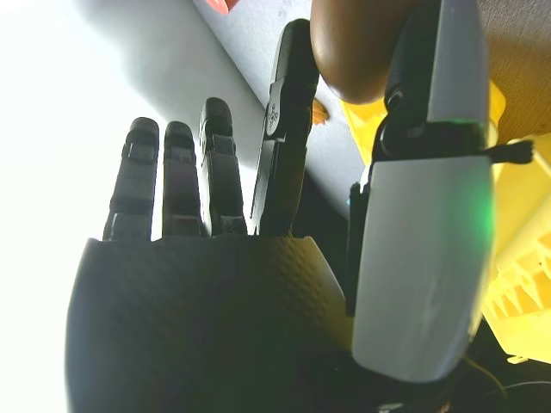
pixel x=536, y=22 observed depth:
9.8 cm
Euclidean distance pixel x=56, y=119 to pixel x=215, y=48:
21.1 cm
pixel x=163, y=115 depth estimate:
35.9 cm
viewer distance to pixel x=55, y=64:
27.1 cm
sensor-to-pixel x=56, y=119 distance:
29.8 cm
pixel x=215, y=48 distance from lens:
35.6 cm
pixel x=525, y=66 camera depth:
11.3 cm
pixel x=24, y=157 camera depth:
30.1 cm
